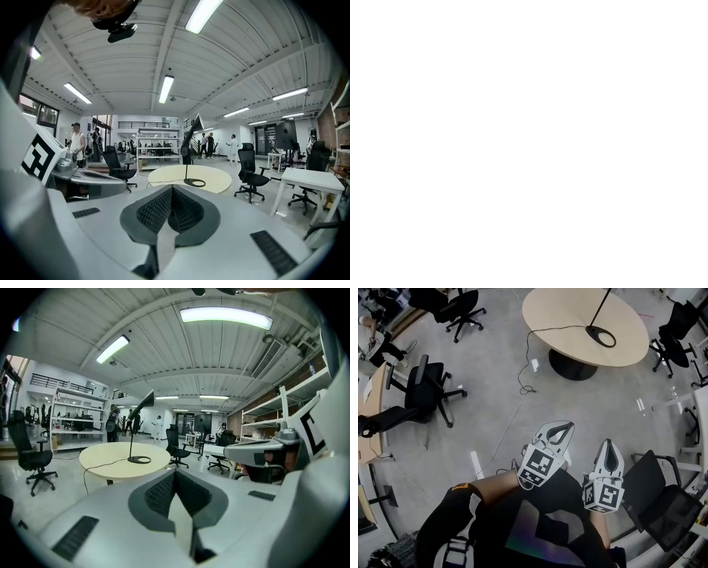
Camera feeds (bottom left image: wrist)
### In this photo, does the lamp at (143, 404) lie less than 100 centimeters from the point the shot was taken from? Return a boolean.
true

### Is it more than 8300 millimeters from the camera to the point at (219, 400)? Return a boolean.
false

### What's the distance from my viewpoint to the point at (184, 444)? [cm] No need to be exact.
It's about 242 centimeters away.

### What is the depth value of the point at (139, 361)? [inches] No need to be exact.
Maybe 78 inches.

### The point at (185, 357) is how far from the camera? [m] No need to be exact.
Maybe 1.79 meters.

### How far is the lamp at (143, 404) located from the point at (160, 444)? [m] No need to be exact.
I'd say 4.36 meters.

